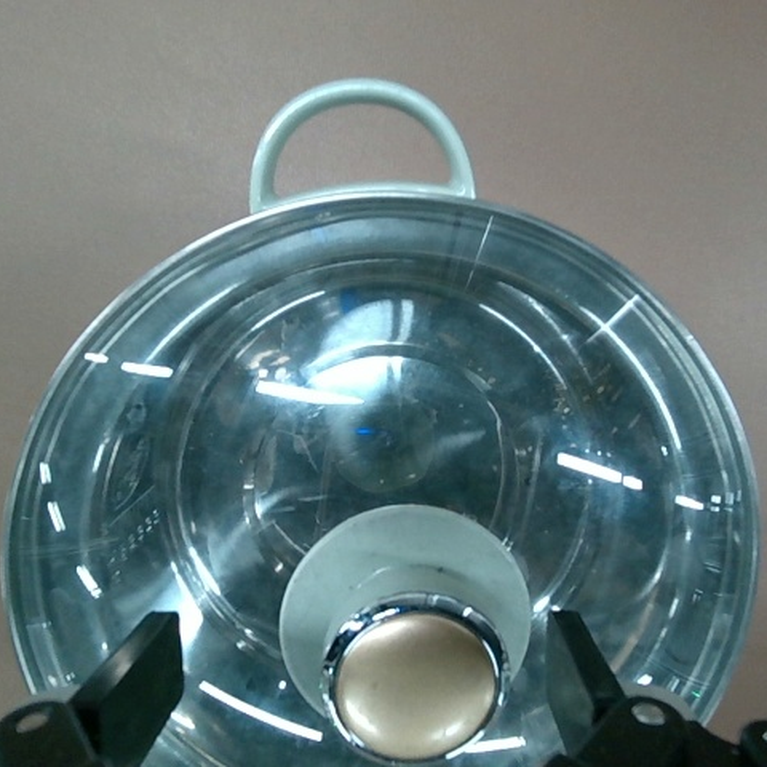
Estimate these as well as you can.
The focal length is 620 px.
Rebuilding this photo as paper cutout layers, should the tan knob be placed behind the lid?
no
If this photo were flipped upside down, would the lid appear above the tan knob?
no
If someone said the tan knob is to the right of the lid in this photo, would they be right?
no
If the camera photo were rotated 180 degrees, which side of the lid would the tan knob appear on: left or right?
right
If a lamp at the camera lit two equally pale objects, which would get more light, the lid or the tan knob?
the tan knob
